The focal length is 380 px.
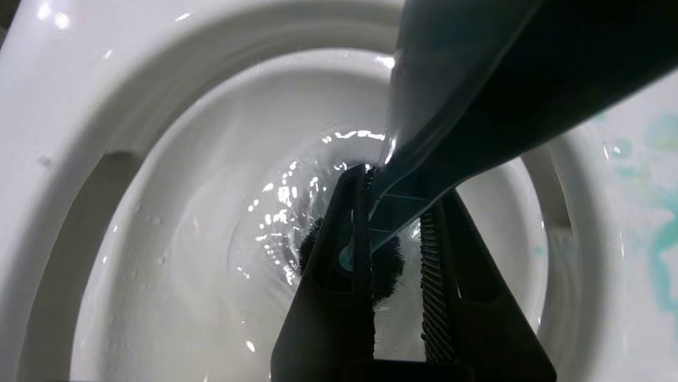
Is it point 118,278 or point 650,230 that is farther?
point 118,278

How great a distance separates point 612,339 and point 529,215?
3.41 inches

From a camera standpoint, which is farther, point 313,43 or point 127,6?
point 313,43

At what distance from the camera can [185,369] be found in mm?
308

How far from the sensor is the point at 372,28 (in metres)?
0.228

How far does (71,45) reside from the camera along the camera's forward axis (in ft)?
0.609

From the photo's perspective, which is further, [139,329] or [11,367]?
[139,329]

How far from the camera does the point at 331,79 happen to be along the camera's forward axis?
27.3 centimetres

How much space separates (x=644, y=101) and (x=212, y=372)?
344 mm

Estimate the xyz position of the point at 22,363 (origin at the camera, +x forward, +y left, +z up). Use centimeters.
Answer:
(21.8, 17.7, -9.7)

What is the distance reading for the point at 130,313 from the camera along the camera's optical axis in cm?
28.2

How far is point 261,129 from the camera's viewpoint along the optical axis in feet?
0.989

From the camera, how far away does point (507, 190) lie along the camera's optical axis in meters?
0.253

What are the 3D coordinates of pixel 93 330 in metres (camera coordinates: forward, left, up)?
(0.263, 0.166, -0.095)

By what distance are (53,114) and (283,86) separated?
0.136 metres

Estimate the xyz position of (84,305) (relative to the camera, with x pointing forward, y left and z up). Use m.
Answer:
(0.257, 0.168, -0.076)

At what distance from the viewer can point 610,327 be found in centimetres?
17.6

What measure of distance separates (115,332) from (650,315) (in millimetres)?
326

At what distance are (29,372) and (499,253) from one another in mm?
298

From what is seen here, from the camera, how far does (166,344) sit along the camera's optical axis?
302mm
